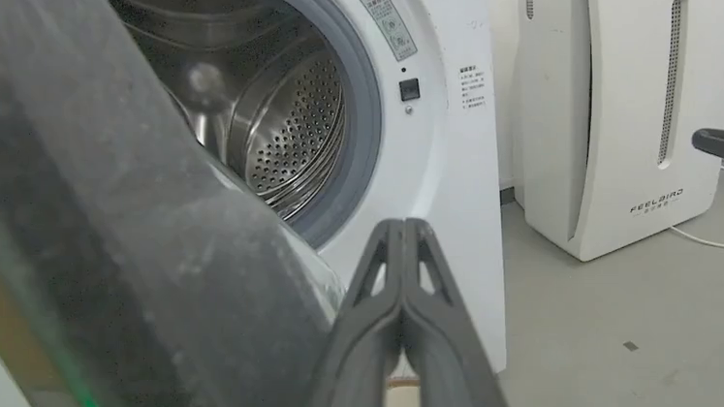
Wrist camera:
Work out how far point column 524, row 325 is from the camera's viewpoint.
83.2 centimetres
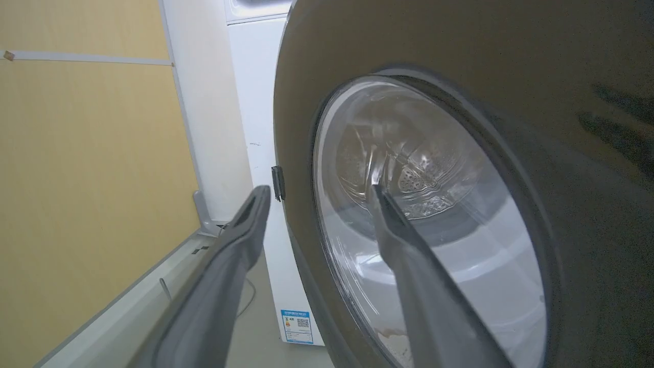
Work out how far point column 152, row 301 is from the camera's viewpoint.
84.0 centimetres
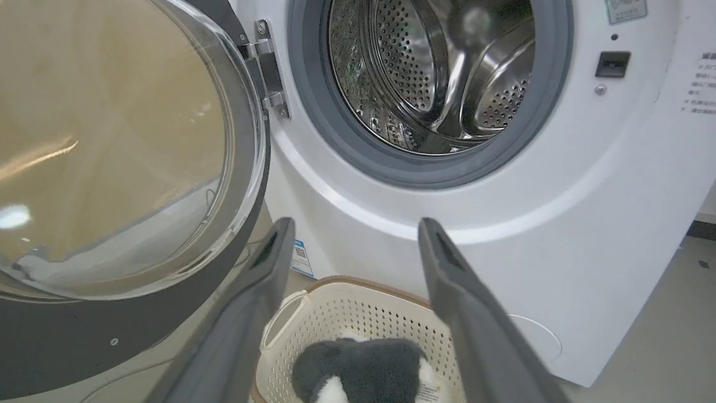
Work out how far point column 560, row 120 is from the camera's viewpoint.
31.7 centimetres
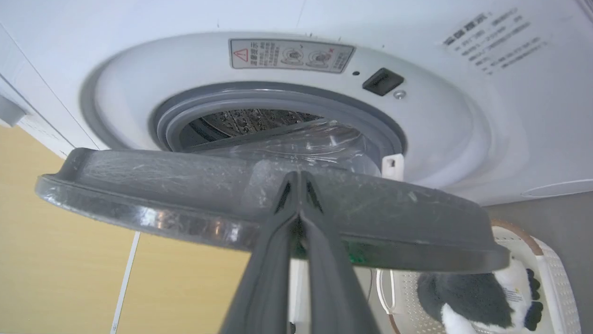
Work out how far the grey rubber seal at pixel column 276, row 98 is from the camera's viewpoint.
19.5 centimetres
